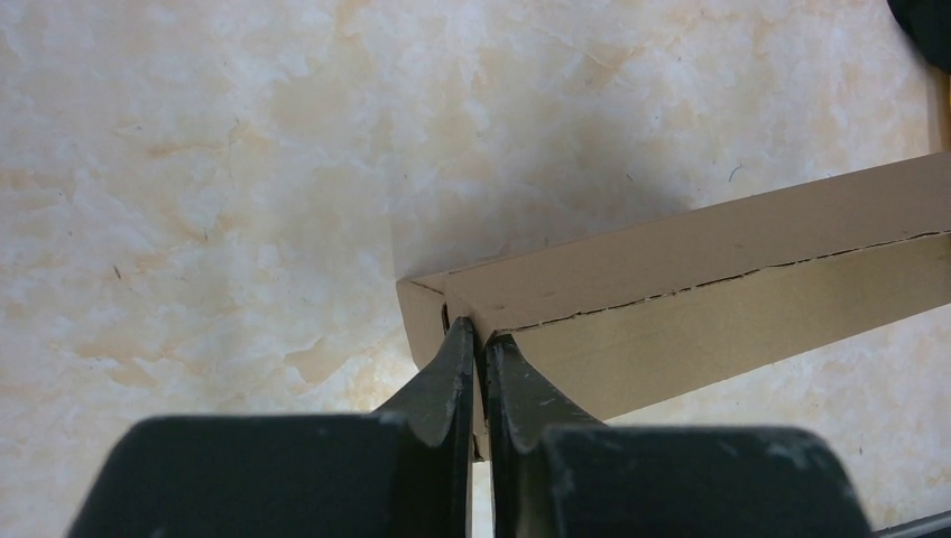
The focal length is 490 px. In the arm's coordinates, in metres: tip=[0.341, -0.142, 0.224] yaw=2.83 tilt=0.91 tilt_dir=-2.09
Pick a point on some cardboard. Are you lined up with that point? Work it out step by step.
Cardboard: pixel (645, 311)
Going straight down, the gripper lands at: (409, 301)
Error right in the image ~ 0.072 m
Error up in the image ~ 0.004 m
Image right, in the arm's axes = (cos(yaw), sin(yaw)) = (cos(2.83), sin(2.83)) = (-0.952, 0.307)
Image up, in the arm's axes = (-sin(yaw), cos(yaw)) = (-0.307, -0.952)
Move = error right * image right + error up * image up = 0.072 * (-0.952, 0.307) + 0.004 * (-0.307, -0.952) = (-0.070, 0.018) m
New position = tip + move = (0.341, -0.142) + (-0.070, 0.018) = (0.271, -0.124) m
Length of the move = sqrt((-0.070)**2 + 0.018**2) = 0.072 m
Lined up (within 0.02 m)? 0.072 >= 0.02, so no
